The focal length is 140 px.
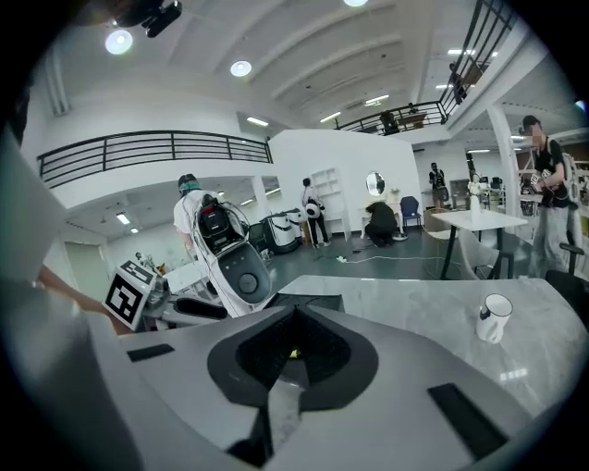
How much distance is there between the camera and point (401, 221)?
8.529 ft

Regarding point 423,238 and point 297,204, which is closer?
point 423,238

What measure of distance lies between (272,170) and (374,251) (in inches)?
150.89

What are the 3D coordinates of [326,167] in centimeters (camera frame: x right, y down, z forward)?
(84.2, -179.9, 338.5)

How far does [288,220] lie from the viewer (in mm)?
3661

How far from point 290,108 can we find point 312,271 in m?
7.278

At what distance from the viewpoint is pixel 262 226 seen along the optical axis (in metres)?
3.332

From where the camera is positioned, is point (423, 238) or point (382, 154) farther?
point (382, 154)

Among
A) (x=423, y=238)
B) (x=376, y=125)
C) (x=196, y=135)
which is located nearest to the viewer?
(x=423, y=238)

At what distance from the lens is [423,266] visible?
4.949 ft

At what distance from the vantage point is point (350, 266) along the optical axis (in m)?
2.131

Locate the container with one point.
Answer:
(311, 303)

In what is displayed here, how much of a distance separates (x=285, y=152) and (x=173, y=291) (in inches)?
168.18

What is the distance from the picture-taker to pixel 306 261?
9.192 ft

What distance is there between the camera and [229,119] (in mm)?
3334

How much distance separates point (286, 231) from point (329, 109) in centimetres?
661.5

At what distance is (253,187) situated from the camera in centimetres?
397.0

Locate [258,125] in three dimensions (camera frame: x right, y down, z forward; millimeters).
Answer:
(-1663, -5007, 5289)
